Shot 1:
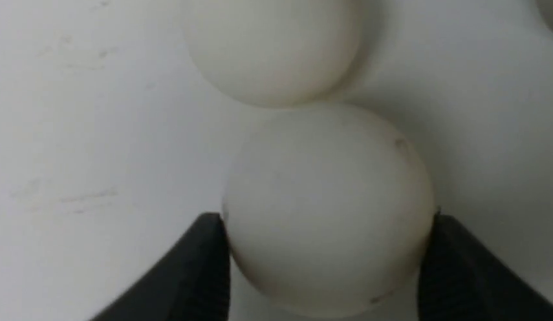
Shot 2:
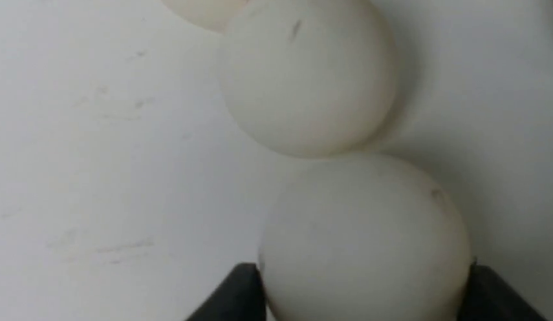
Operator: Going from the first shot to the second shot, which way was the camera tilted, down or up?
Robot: Up
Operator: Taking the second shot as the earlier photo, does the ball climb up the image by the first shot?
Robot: Yes
